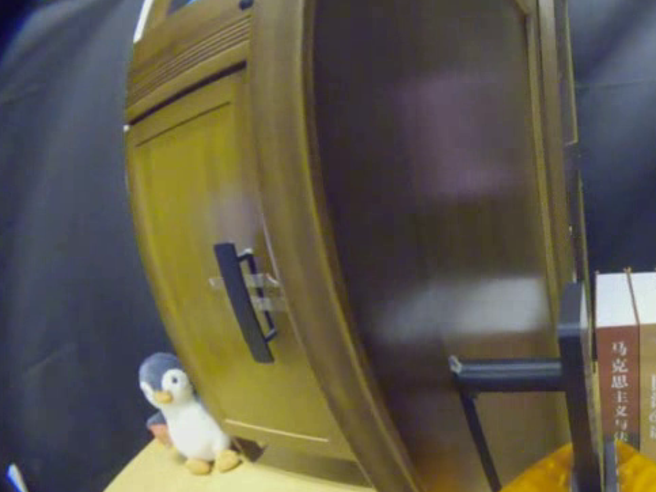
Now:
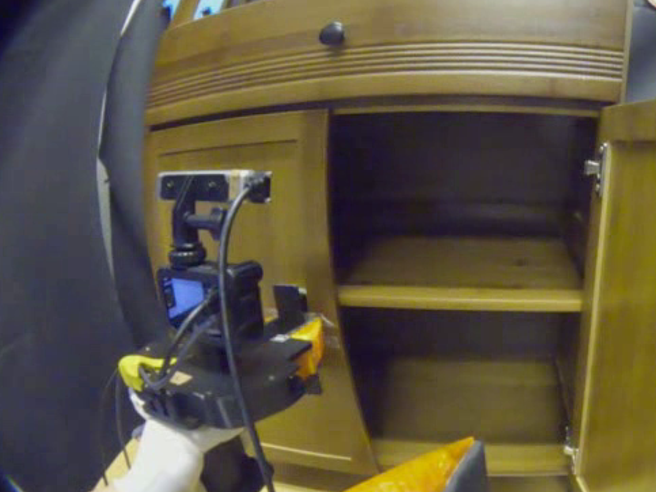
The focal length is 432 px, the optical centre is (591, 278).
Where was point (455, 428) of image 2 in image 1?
hidden
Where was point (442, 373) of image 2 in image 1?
hidden
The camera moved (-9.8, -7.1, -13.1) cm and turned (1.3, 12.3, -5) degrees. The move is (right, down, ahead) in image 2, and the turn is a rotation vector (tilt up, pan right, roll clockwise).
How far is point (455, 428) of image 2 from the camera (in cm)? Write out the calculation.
In image 1: hidden, so can't triangulate
Estimated depth ≈ 62.9 cm
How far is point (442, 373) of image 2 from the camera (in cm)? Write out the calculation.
In image 1: hidden, so can't triangulate
Estimated depth ≈ 79.0 cm
